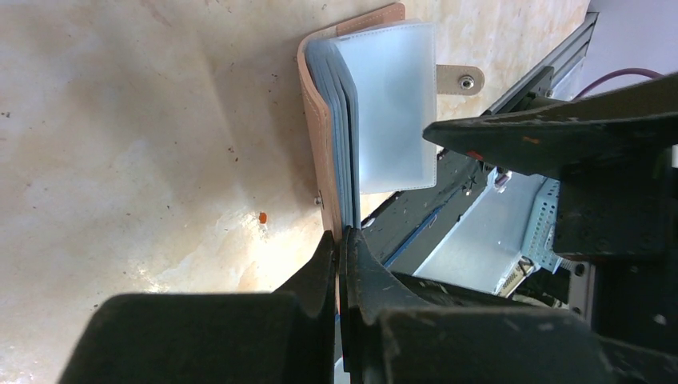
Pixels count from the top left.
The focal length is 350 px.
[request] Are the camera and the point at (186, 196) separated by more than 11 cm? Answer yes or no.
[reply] yes
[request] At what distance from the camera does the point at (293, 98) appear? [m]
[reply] 0.172 m, roughly.
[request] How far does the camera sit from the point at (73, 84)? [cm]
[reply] It's roughly 10.6 cm from the lens.
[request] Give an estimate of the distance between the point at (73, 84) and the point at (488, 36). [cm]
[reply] Looks like 31.1 cm.
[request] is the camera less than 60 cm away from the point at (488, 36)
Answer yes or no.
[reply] yes
